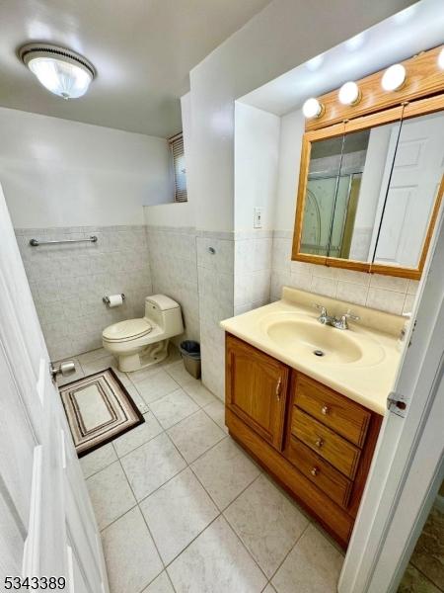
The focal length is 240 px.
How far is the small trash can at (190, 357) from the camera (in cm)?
218.9
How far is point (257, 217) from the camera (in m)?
1.490
